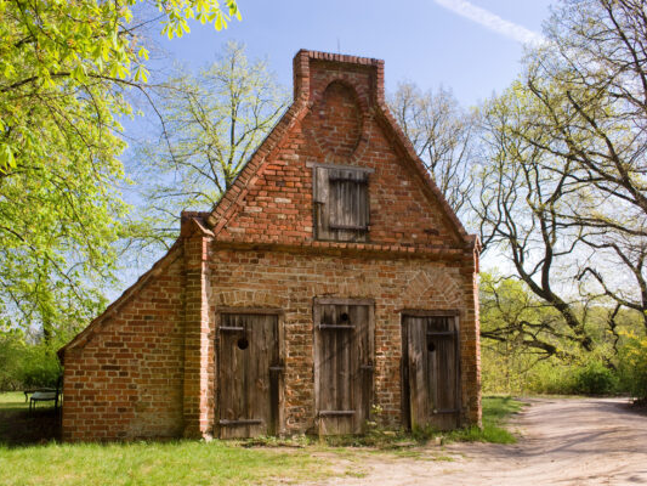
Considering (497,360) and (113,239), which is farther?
(497,360)

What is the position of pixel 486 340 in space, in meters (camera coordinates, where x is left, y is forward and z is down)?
(-7.95, 31.10, 4.77)

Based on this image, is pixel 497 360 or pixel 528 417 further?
pixel 497 360

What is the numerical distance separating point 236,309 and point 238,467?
308 cm

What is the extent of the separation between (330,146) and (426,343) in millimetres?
4216

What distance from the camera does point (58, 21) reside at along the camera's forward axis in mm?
7478

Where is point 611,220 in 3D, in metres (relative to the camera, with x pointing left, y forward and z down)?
(-9.98, 22.14, -0.78)

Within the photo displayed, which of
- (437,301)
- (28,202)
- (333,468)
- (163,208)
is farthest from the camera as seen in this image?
(163,208)

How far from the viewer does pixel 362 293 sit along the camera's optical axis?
1183 centimetres

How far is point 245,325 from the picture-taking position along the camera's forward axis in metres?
11.0

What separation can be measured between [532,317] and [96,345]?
22.6 metres

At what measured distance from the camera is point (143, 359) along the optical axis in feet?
34.1

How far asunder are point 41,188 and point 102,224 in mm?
1596

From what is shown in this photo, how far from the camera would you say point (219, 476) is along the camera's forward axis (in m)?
7.89

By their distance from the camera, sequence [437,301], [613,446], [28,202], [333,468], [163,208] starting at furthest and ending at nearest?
[163,208] → [28,202] → [437,301] → [613,446] → [333,468]

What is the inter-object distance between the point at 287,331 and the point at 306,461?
2627mm

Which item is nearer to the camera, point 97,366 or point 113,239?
point 97,366

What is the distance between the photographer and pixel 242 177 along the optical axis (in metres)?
11.2

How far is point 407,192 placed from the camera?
12570mm

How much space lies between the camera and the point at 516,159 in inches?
998

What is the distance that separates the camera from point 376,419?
11.6m

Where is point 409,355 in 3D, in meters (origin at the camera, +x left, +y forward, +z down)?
(-1.63, 12.04, 2.13)

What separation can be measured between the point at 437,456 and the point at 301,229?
14.8 feet
